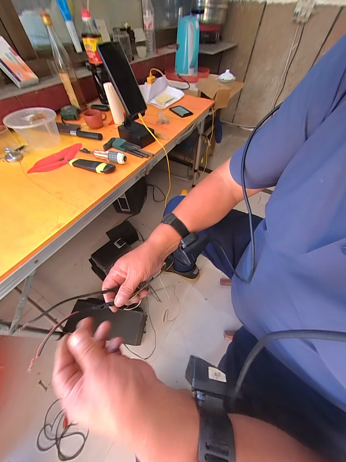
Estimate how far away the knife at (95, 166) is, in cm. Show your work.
Opposite edges: (68, 161), (114, 170)
Actual size across the view ≈ 14.2 cm
Apparent size = √((114 - 68)² + (170 - 161)²) = 47 px
Focal length ≈ 160 px
Distance from the camera = focal length × actual size / apparent size = 160 × 14.2 / 47 = 48.3 cm
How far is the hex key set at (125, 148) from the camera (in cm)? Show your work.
Opposite edges: (103, 144), (153, 154)
Actual size across the view ≈ 17.2 cm
Apparent size = √((153 - 103)² + (154 - 144)²) = 51 px
Distance from the camera = focal length × actual size / apparent size = 160 × 17.2 / 51 = 54.0 cm
